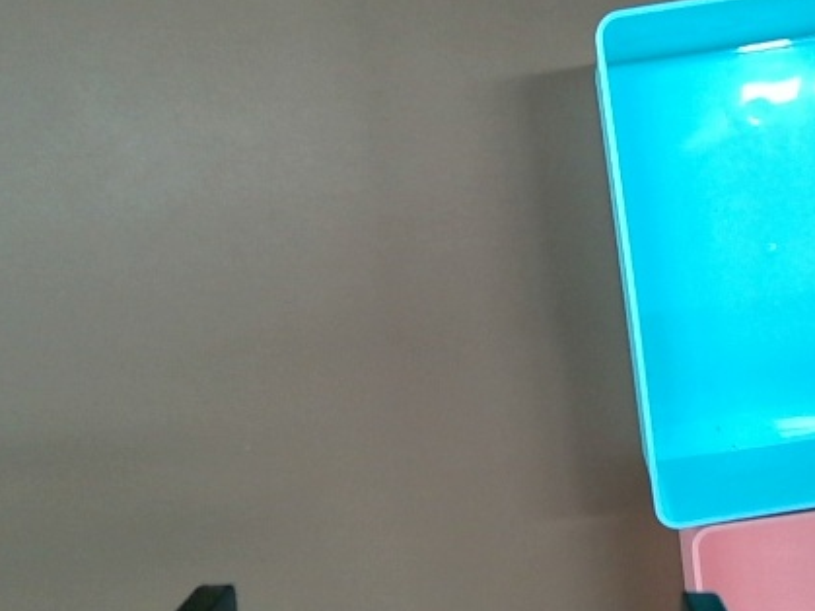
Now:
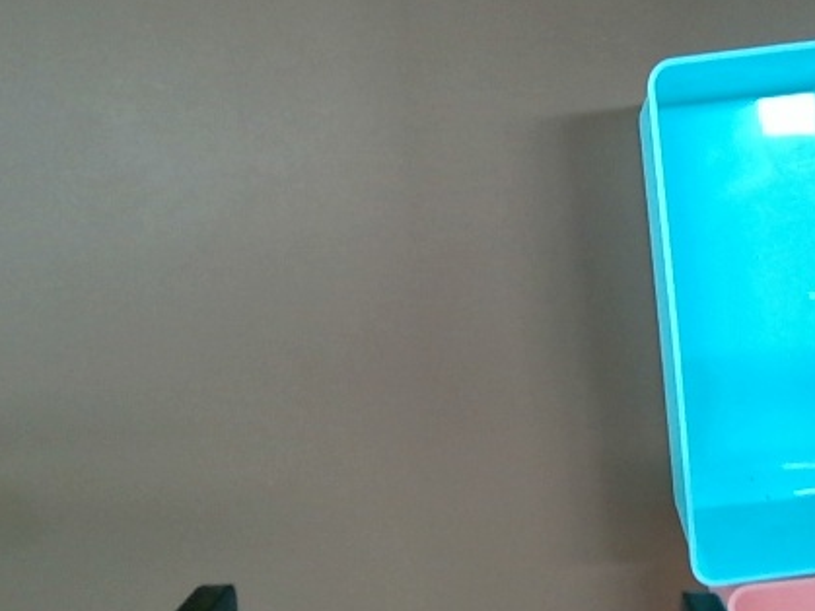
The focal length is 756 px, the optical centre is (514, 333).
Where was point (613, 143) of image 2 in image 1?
[570, 102]
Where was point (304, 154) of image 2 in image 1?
[265, 123]
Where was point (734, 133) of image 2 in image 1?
[687, 89]
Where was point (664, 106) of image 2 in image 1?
[615, 63]
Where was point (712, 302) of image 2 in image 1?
[674, 257]
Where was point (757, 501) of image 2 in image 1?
[724, 450]
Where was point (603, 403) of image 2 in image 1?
[570, 360]
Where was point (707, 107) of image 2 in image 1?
[661, 64]
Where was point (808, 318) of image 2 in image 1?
[767, 269]
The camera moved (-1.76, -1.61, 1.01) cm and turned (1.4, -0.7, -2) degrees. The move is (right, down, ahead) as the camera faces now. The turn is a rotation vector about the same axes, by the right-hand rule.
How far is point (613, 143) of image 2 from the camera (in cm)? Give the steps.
In image 1: (570, 102)
Lens distortion: small
With the camera's turn undone = (570, 102) rotated by (-1.4, 0.7, 2) degrees = (587, 124)
Disparity in x = 587 - 613 = -26 px
Pixels from centre = 587 - 514 = 73 px
Depth = (focal length * move right - pixels from centre * move ahead) / disparity = (756 * (-1.76) - 73 * 1.01) / (-26) = (-1330.56 - 73.73) / (-26) = -1404.29 / (-26) = 54.0 cm
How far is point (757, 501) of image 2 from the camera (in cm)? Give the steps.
In image 1: (724, 450)
Lens distortion: small
With the camera's turn undone = (724, 450) rotated by (-1.4, 0.7, 2) degrees = (730, 477)
Disparity in x = 730 - 757 = -27 px
Pixels from centre = 730 - 514 = 216 px
Depth = (focal length * move right - pixels from centre * move ahead) / disparity = (756 * (-1.76) - 216 * 1.01) / (-27) = (-1330.56 - 218.16) / (-27) = -1548.72 / (-27) = 57.4 cm
